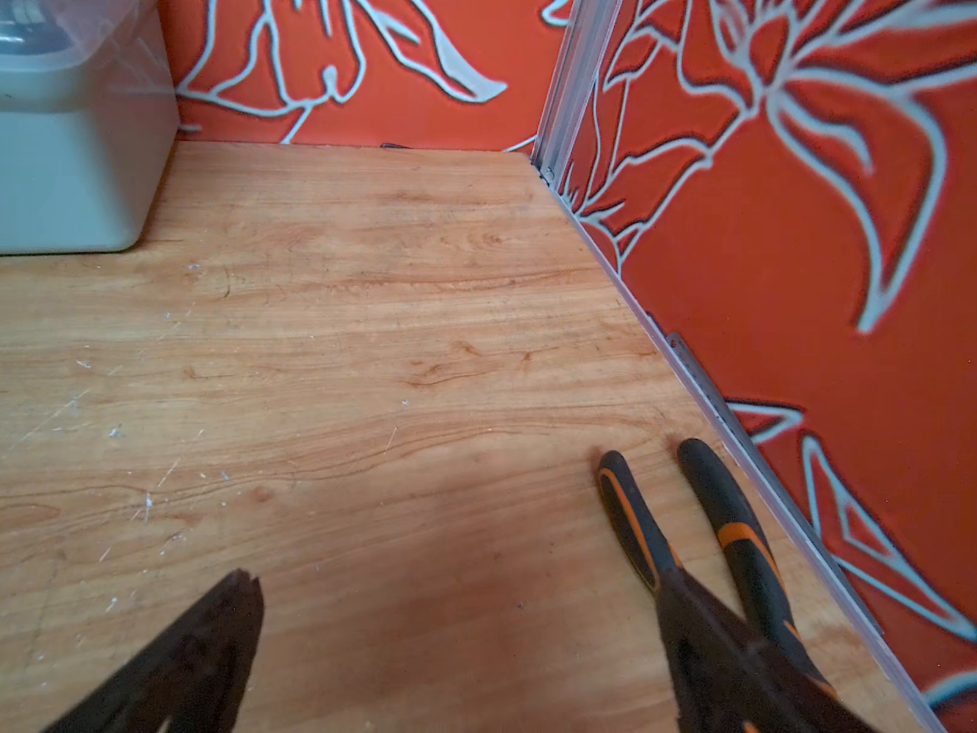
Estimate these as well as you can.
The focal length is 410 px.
(1) How far forward until the jaws are level with the white storage box located at [30, 113]?
Solution: 16.2 cm
(2) What horizontal-and-vertical displacement aligns the gripper with the white storage box located at [30, 113]?
Solution: 20.7 cm left, 9.8 cm up
